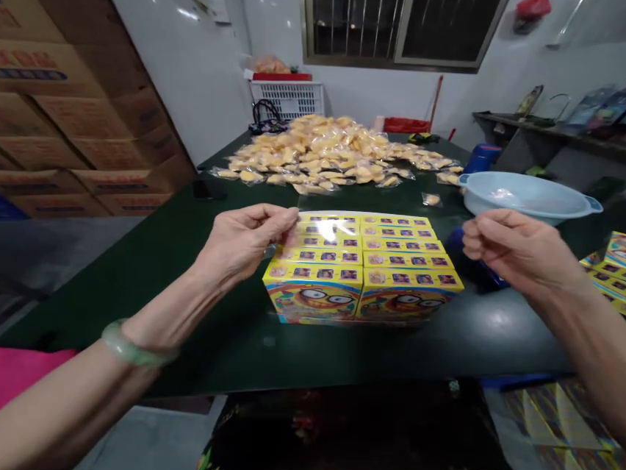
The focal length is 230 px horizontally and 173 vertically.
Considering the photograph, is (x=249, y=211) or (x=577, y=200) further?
(x=577, y=200)

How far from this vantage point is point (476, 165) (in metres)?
0.75

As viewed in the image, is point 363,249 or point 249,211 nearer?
point 249,211

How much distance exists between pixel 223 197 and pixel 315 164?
0.36 meters

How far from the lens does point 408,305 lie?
10.50 inches

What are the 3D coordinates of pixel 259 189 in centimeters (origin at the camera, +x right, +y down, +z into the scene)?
(-16.4, -18.9, 74.7)

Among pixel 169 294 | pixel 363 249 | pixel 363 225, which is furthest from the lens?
pixel 363 225

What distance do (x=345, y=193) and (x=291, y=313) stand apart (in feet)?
1.73

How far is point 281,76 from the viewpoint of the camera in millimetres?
1277

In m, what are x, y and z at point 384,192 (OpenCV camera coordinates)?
(0.243, -0.190, 0.746)

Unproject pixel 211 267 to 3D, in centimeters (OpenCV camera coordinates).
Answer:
(-8.4, 3.6, 21.3)

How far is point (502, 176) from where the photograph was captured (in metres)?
0.64

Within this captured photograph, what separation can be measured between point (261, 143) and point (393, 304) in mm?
946

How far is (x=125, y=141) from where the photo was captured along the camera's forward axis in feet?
4.52

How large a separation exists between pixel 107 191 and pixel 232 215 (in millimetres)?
2015

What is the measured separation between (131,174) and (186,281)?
5.804 ft

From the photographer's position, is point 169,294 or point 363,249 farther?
point 363,249

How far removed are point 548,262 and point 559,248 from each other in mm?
22

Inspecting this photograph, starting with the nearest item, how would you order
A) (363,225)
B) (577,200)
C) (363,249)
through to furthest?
(363,249) → (363,225) → (577,200)

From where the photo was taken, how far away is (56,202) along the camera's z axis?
5.998 feet

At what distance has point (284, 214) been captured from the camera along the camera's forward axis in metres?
0.23

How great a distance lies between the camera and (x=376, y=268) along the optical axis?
0.826 feet

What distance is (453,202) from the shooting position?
811 mm
